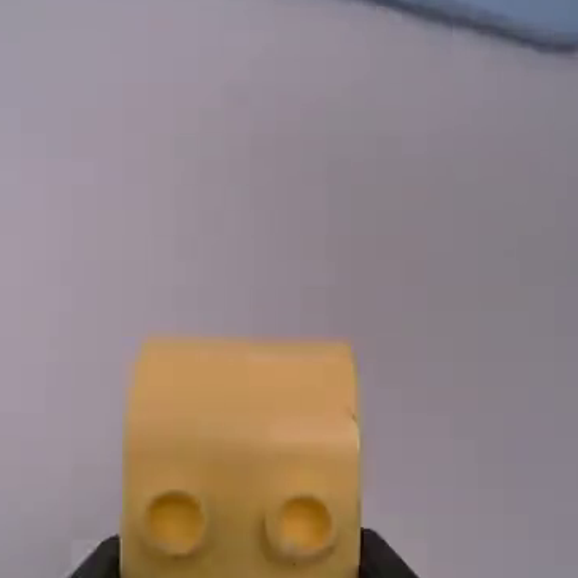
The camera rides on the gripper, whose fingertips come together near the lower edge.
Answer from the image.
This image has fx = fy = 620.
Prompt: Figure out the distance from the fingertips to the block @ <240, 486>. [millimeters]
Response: 19 millimeters

